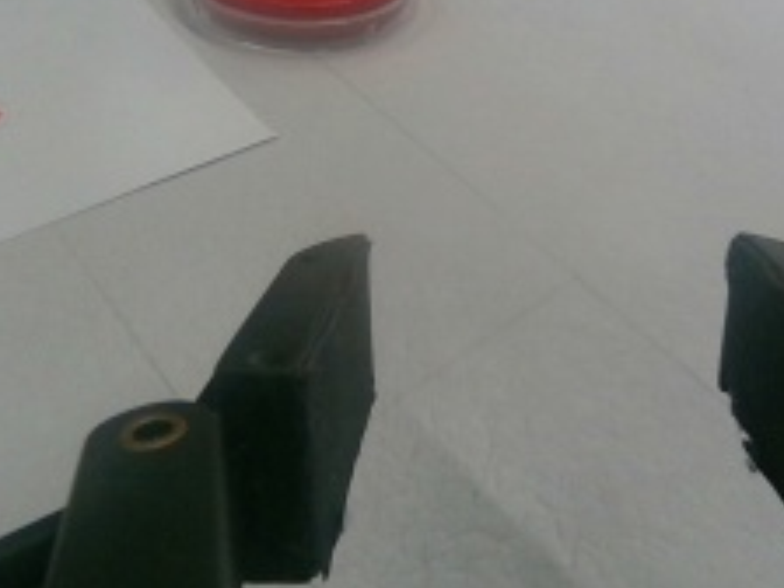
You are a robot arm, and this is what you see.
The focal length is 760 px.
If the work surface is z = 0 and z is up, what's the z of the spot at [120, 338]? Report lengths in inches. About 0.0in
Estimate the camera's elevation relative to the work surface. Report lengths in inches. About 5.5in
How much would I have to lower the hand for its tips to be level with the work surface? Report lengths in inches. About 2.2in
